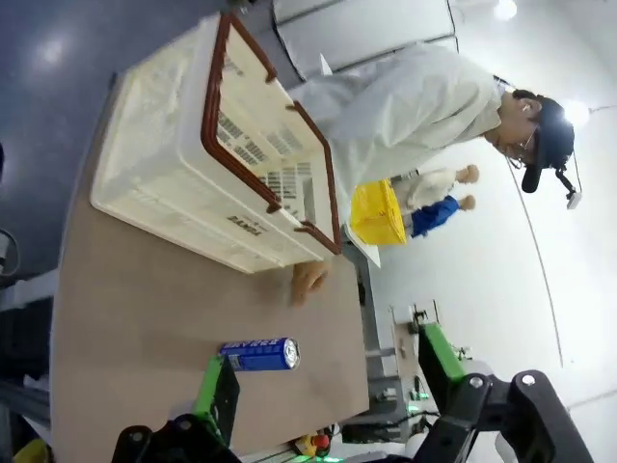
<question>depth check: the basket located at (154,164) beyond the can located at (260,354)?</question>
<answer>No</answer>
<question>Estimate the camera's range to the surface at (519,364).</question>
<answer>353.5 cm</answer>
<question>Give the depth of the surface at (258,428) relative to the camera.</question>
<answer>59.5 cm</answer>
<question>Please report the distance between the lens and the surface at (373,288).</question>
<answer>480.1 cm</answer>
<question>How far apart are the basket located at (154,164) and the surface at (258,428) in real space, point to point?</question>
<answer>51.3 cm</answer>
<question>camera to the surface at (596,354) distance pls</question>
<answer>300.7 cm</answer>
